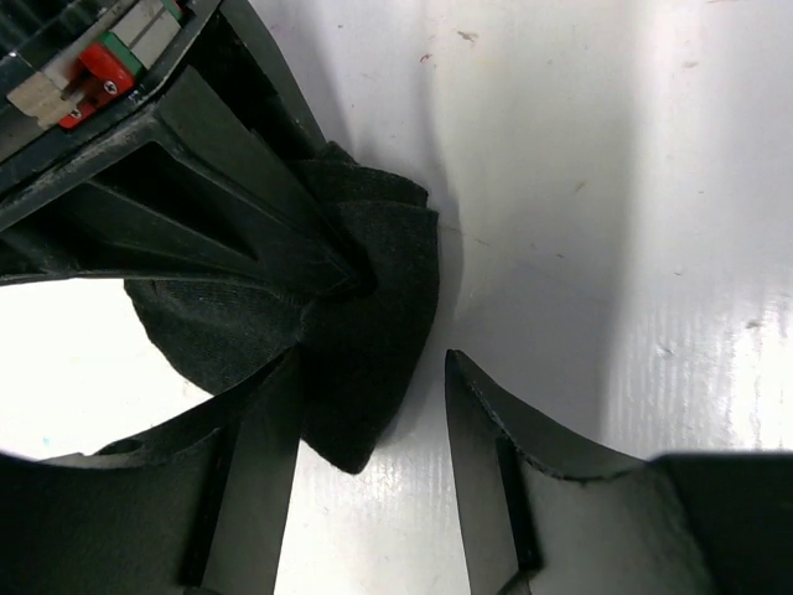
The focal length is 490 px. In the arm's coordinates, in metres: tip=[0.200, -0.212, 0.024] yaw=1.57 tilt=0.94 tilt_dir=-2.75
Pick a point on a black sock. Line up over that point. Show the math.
Black sock: pixel (385, 285)
Where the gripper would land: (375, 358)
Offset right in the picture ≈ 0.006 m
Offset up in the picture ≈ 0.022 m
Picture right, in the arm's axes = (cos(yaw), sin(yaw)) = (cos(1.57), sin(1.57)) = (0.001, 1.000)
Picture up, in the arm's axes = (-sin(yaw), cos(yaw)) = (-1.000, 0.001)
Move = offset right × picture right + offset up × picture up = 0.006 × (0.001, 1.000) + 0.022 × (-1.000, 0.001) = (-0.022, 0.006) m
New position = tip + move = (0.200, -0.212) + (-0.022, 0.006) = (0.178, -0.206) m
Distance to move = √((-0.022)² + 0.006²) = 0.023 m
Lined up to begin with (within 0.02 m)? 0.023 ≥ 0.02, so no
